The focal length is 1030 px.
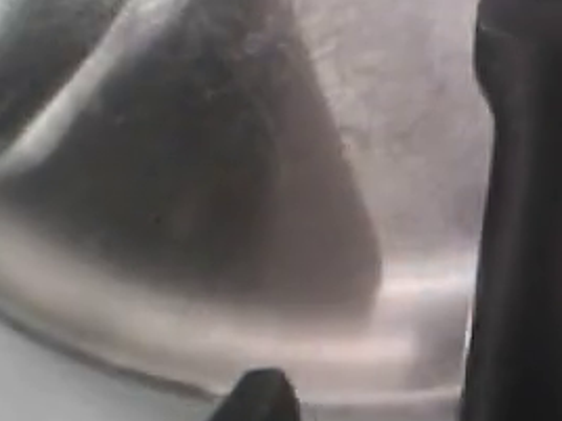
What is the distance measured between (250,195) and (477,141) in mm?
44

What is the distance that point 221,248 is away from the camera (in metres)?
0.20

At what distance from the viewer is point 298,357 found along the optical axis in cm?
19.6

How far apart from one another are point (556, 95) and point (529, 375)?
4.2 cm

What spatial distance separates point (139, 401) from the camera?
21.3 centimetres

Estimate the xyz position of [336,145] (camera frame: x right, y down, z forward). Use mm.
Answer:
(10, -12, 192)

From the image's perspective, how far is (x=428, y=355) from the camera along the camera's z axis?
0.19 m

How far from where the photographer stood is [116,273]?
20.7 centimetres

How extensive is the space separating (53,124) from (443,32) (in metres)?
0.08

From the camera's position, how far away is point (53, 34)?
0.682 ft

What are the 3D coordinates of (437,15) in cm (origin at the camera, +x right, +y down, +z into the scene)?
(2.8, -3.5, 18.4)

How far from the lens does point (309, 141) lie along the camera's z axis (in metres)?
0.19

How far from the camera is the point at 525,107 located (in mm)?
153

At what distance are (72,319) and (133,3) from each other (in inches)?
2.47

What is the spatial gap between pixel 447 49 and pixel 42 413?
0.368ft

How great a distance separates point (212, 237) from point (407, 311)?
0.04 meters

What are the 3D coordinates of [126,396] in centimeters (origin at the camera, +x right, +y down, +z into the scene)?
(-3.1, 3.8, 21.4)

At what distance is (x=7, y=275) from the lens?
21.3 centimetres
